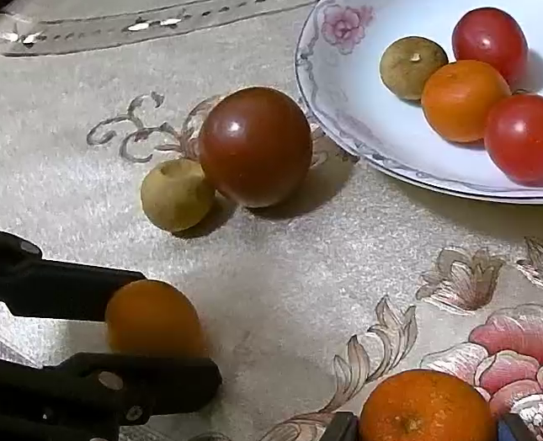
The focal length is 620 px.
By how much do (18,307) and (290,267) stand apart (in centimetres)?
9.1

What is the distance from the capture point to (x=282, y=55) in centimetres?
28.9

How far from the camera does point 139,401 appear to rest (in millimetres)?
156

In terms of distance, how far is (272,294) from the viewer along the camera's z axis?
0.675 ft

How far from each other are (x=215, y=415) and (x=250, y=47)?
0.184 metres

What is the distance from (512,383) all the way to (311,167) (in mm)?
114

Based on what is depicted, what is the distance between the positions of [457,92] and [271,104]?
6.3 cm

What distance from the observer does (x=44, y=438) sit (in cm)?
11.1

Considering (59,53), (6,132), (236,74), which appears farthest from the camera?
(59,53)

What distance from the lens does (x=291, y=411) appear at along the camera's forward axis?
0.177 meters

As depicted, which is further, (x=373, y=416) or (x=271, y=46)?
(x=271, y=46)

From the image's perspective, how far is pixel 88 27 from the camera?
0.358 m

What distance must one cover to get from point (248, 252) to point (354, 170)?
0.050 metres

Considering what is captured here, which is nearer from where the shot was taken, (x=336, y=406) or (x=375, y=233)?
(x=336, y=406)

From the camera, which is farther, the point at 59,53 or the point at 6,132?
the point at 59,53

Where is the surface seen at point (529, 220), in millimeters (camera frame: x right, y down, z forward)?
(85, -1, 193)

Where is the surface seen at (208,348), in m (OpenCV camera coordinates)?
(-0.021, 0.041, 0.200)

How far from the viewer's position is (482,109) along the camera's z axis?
196 millimetres

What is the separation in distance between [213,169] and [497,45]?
0.111 m

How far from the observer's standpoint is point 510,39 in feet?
0.688

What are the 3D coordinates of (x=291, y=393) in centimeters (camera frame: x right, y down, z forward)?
(0.5, 5.1, 18.1)

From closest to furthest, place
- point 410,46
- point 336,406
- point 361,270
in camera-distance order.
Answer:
1. point 336,406
2. point 361,270
3. point 410,46

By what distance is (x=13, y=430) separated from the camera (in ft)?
0.359
